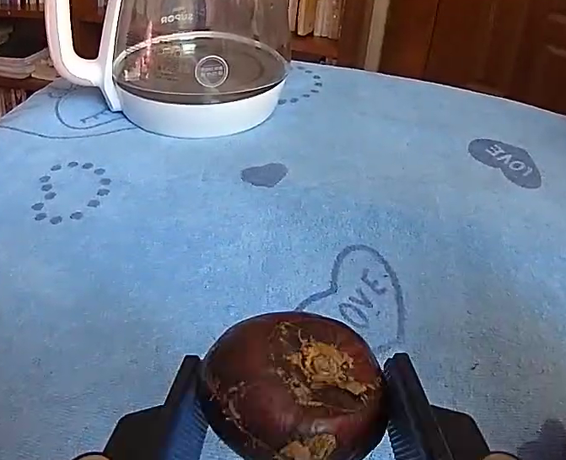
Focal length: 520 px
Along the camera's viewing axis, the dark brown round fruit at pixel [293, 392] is 9.8 cm out.
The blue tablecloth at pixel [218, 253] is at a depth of 28.5 cm.
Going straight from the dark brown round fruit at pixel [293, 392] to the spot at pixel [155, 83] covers 32.1 cm.
